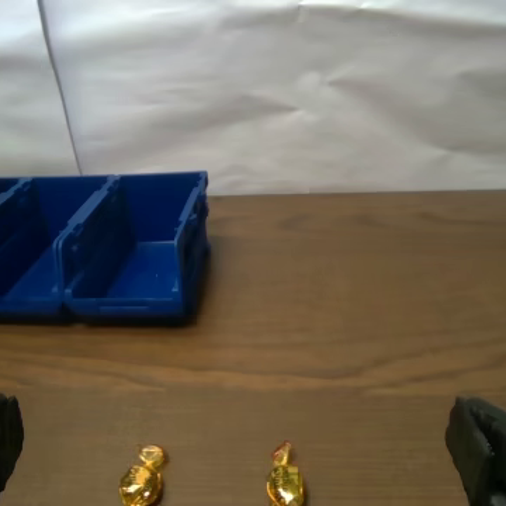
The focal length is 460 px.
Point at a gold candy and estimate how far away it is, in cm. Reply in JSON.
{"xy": [139, 482], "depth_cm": 25.5}
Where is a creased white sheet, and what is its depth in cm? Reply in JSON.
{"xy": [331, 96], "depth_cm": 52.7}
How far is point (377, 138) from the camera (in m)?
0.547
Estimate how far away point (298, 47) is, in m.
0.504
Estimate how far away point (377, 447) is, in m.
0.275
